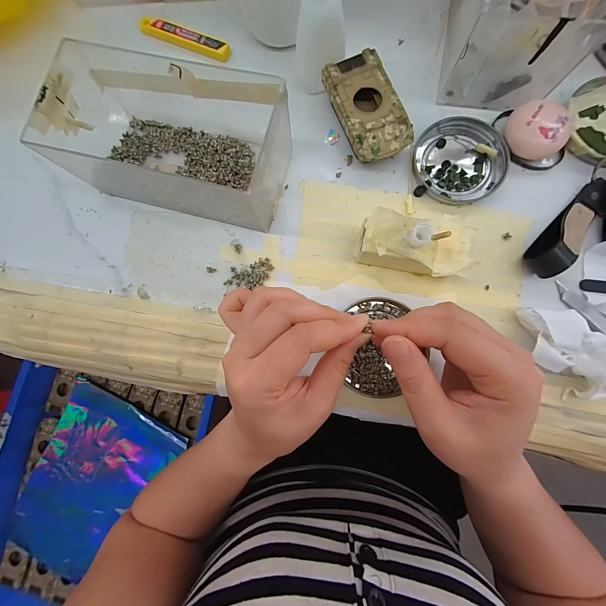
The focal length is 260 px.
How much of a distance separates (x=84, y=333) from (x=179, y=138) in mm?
203

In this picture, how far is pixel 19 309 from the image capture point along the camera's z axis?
0.795 feet

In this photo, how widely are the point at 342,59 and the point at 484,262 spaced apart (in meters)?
0.218

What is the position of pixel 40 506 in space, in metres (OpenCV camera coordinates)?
(-0.493, 0.382, 0.489)

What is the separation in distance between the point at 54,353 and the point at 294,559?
0.269 meters

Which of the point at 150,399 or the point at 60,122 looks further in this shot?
the point at 150,399

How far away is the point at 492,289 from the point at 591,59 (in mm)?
233

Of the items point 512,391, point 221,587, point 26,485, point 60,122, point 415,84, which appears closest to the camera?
point 512,391

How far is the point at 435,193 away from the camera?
0.234 meters

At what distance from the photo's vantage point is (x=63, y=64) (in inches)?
8.03

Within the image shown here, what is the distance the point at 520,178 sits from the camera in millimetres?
233

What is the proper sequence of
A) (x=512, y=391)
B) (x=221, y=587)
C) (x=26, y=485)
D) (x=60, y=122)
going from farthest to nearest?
1. (x=26, y=485)
2. (x=60, y=122)
3. (x=221, y=587)
4. (x=512, y=391)

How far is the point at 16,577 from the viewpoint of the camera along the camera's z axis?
1.542 ft

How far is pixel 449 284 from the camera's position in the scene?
225mm

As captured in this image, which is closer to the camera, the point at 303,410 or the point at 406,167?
the point at 303,410

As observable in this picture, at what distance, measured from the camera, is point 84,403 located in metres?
0.508

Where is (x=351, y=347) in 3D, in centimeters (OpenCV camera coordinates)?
(2.9, 2.7, 15.8)

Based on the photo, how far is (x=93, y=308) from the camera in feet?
0.777

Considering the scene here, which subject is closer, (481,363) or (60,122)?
(481,363)

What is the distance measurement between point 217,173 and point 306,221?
0.092m

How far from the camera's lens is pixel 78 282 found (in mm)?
248

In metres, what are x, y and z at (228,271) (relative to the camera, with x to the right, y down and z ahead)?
(-0.068, -0.029, 0.239)

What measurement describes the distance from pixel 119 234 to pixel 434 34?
0.365m
